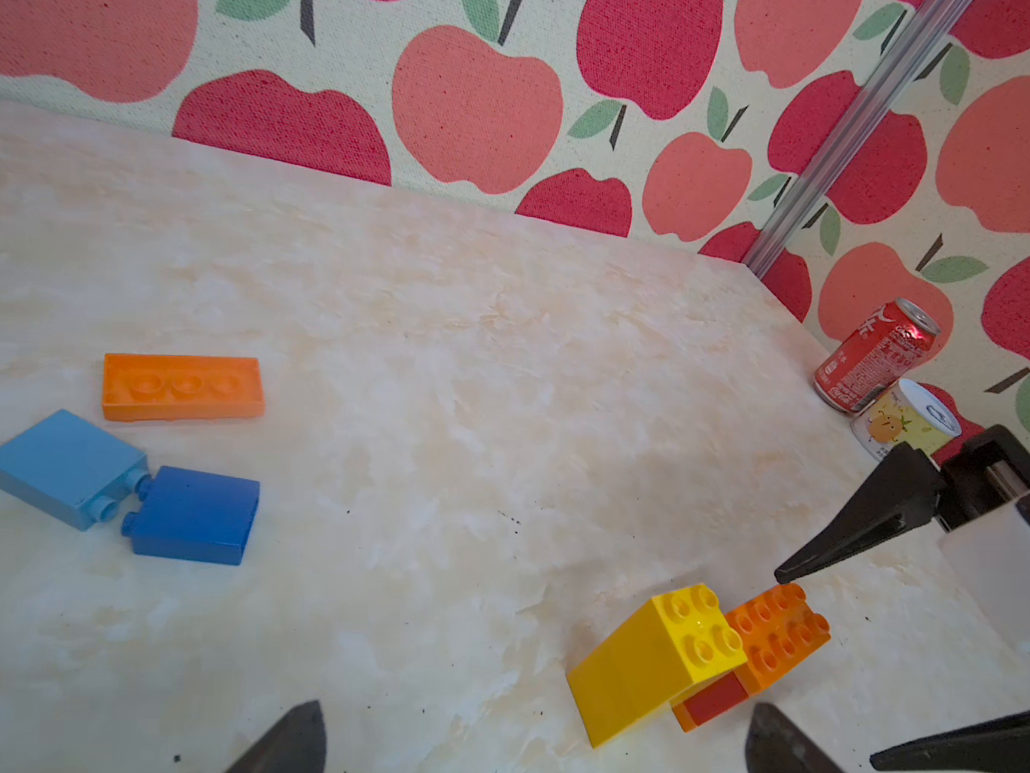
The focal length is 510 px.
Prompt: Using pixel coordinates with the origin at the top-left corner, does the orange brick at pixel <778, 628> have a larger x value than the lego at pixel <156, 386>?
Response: yes

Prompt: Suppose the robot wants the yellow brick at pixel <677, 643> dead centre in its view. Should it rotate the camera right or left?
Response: right

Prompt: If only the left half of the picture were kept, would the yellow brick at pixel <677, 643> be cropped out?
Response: yes

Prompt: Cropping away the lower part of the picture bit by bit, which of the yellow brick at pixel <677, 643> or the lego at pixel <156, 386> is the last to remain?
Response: the lego

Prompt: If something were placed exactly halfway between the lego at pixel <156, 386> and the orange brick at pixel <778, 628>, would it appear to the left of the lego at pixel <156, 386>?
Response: no

